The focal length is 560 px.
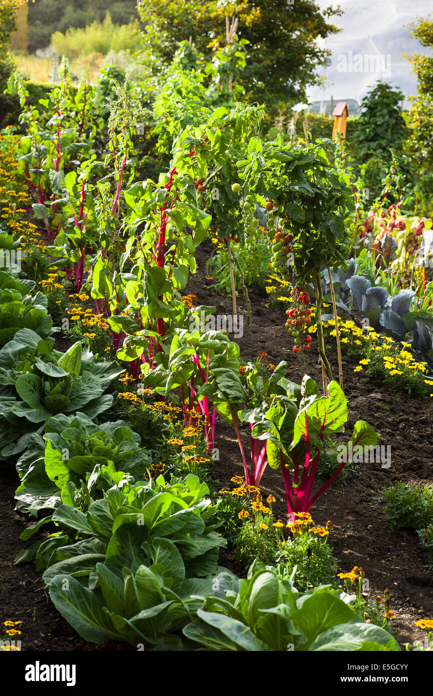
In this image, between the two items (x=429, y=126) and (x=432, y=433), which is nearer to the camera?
(x=432, y=433)

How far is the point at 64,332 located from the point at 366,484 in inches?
85.6

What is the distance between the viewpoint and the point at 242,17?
33.9 feet

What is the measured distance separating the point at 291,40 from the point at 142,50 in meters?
3.15

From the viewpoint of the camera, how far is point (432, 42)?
36.7ft

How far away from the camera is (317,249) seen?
3094mm

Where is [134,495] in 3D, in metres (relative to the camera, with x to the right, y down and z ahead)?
(-0.30, 0.54, 2.03)

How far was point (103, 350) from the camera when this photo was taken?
3684 millimetres

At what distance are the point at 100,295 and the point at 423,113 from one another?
976 cm

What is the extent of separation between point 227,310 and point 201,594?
3113 millimetres

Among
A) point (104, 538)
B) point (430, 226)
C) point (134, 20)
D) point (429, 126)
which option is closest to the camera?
point (104, 538)

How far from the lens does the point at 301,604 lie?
5.04ft

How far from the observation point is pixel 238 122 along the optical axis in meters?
3.33

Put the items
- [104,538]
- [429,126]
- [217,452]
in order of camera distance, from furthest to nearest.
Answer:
[429,126]
[217,452]
[104,538]

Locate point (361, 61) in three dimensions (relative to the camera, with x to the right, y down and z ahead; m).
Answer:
(1.57, -3.10, 6.07)

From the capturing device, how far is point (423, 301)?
488 cm

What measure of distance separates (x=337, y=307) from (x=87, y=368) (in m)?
2.32

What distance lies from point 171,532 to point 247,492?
2.04 feet

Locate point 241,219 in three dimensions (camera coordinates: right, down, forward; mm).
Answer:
(176, -925, 4023)

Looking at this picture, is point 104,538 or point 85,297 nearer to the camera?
point 104,538

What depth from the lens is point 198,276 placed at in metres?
5.34

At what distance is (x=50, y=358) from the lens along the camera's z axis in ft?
9.98
